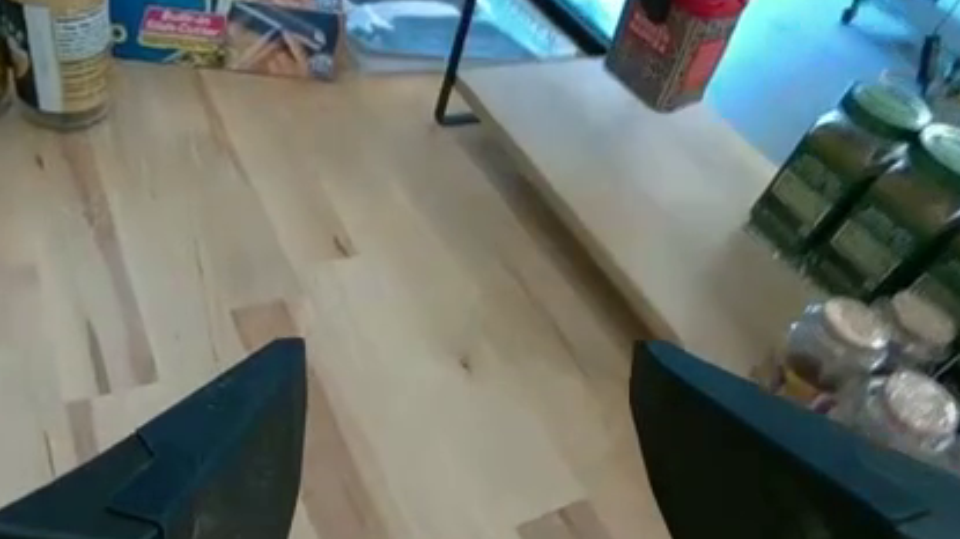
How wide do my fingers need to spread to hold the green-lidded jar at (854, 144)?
44 millimeters
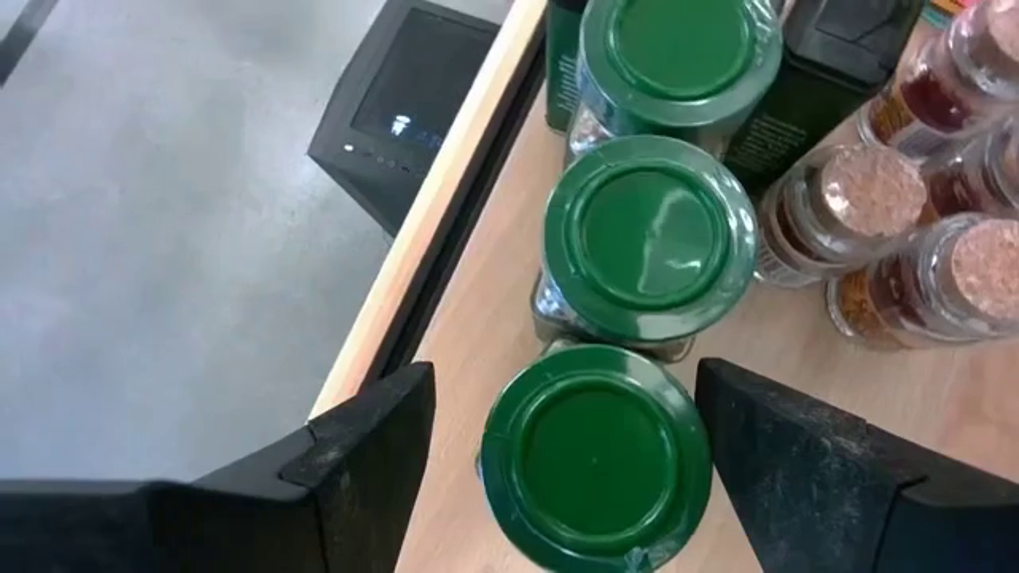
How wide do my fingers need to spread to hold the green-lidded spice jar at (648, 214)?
40 millimeters
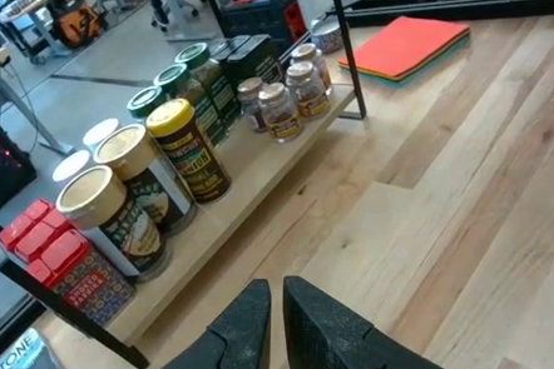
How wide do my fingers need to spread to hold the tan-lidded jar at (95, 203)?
52 millimeters
